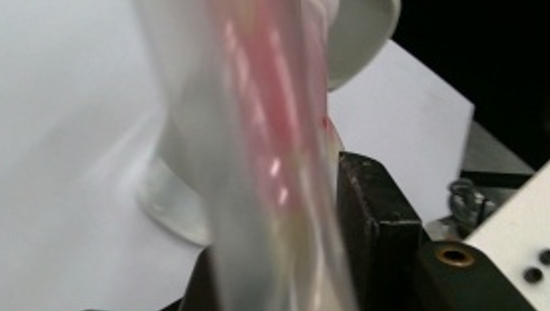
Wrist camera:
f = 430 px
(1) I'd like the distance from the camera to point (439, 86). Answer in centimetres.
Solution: Roughly 51.9 cm.
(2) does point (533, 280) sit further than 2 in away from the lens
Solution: yep
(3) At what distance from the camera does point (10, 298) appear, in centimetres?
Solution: That's 23.1 cm.
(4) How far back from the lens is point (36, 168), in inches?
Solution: It's about 10.8 in away.
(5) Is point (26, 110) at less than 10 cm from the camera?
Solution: nope
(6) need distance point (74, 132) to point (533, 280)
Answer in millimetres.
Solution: 281 mm or so.
